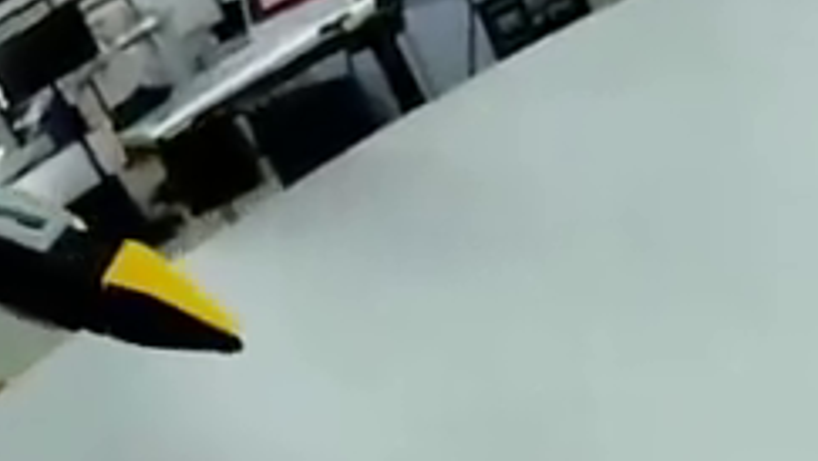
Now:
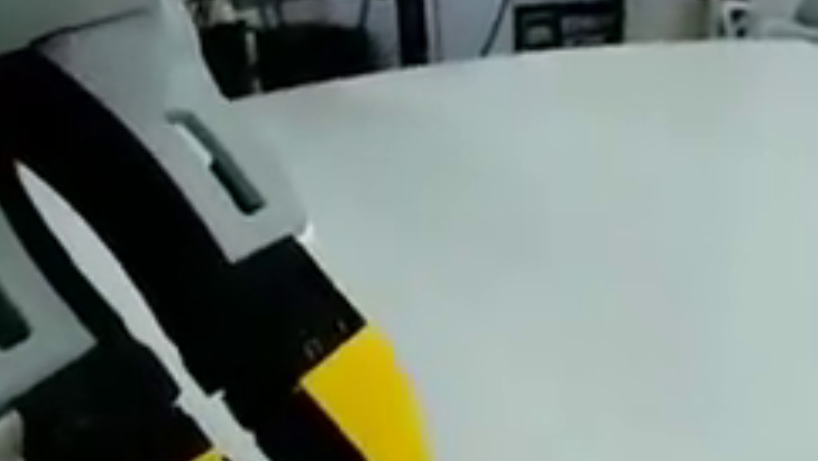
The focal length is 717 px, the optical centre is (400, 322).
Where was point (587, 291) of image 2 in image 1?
[618, 270]
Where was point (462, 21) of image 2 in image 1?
[437, 40]
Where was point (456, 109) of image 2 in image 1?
[451, 142]
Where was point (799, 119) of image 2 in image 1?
[759, 29]
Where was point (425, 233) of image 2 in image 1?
[470, 267]
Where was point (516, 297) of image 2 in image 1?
[562, 297]
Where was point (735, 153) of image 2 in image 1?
[710, 88]
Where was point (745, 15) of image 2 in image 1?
out of view
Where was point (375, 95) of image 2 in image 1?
[382, 151]
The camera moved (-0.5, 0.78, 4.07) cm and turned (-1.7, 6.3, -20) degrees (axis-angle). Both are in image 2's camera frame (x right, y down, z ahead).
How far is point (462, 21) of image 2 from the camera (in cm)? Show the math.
Same point in image 1: (437, 40)
Lens distortion: too large to triangulate
Estimated depth ≈ 158.8 cm
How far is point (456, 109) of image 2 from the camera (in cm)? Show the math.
Same point in image 1: (451, 142)
Lens distortion: too large to triangulate
Estimated depth ≈ 46.7 cm
